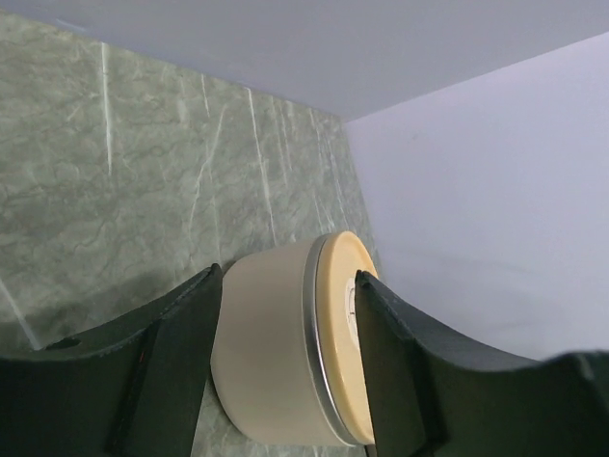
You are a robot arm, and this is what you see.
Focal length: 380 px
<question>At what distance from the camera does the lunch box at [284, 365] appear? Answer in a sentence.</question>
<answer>The camera is separated from the lunch box at [284, 365] by 17.1 cm.</answer>
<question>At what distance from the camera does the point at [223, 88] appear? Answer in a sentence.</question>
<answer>The camera is separated from the point at [223, 88] by 27.7 cm.</answer>
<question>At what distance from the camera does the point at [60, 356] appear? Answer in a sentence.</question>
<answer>The camera is separated from the point at [60, 356] by 6.1 cm.</answer>
